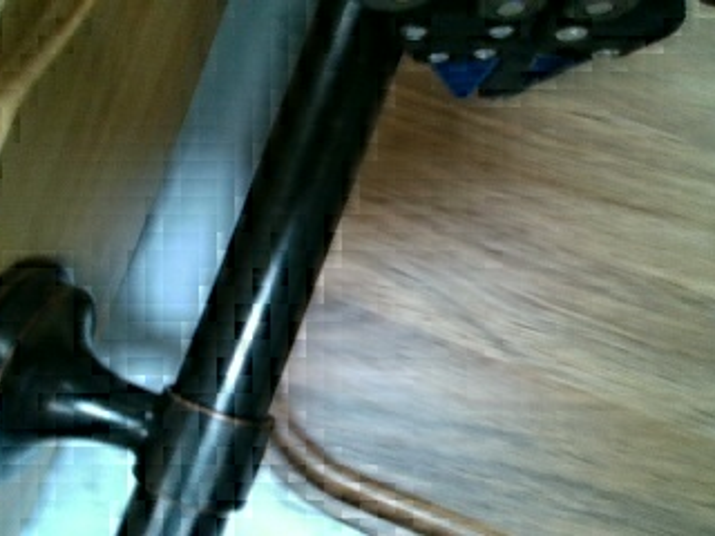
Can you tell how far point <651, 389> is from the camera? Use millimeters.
218 millimetres
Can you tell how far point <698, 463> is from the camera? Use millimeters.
216 millimetres
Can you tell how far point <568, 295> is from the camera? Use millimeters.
218 millimetres
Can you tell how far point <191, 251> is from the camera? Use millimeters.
231 millimetres
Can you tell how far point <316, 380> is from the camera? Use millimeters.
217 millimetres
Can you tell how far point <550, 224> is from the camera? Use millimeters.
220 millimetres
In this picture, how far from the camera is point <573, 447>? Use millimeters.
216 millimetres
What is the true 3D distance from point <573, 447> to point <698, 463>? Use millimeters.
39 millimetres
